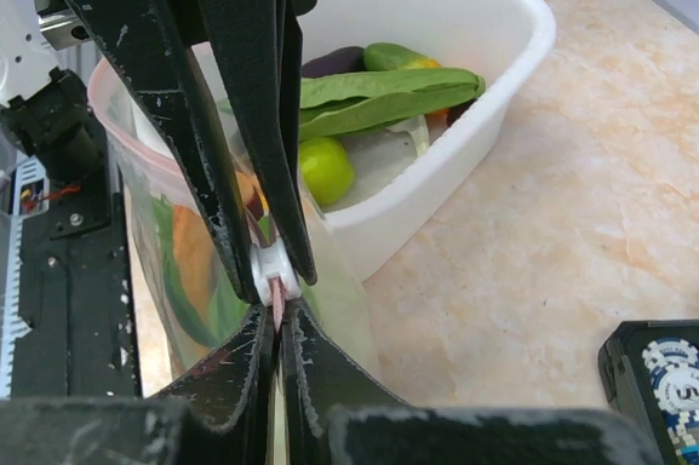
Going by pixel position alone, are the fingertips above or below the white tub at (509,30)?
The fingertips appear below the white tub at (509,30) in the photo.
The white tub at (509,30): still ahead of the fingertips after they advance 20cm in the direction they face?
yes
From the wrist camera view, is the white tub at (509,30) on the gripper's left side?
no
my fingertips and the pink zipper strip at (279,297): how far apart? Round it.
Around 3cm, I'd say.
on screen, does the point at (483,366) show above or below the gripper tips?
In the 2D image, the point at (483,366) is below the gripper tips.
